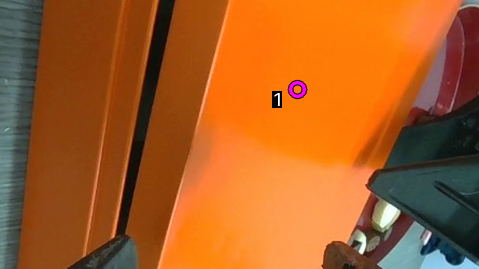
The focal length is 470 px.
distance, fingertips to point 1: 68 mm
